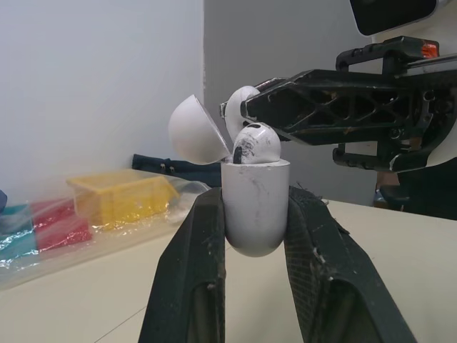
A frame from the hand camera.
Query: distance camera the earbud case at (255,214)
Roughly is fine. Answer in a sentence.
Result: The z-distance from the camera to the earbud case at (255,214) is 0.08 metres.
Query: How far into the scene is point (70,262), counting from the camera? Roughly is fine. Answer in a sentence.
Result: Along the camera's viewing axis, point (70,262) is 0.38 metres out.
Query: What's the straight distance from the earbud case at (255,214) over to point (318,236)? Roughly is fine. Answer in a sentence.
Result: The straight-line distance between the earbud case at (255,214) and point (318,236) is 0.02 metres.
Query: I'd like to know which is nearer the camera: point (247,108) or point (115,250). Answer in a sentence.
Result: For point (247,108) versus point (115,250), closer to the camera is point (247,108).
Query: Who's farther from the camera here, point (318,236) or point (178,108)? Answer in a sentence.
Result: As for point (318,236) and point (178,108), the farther away is point (178,108).
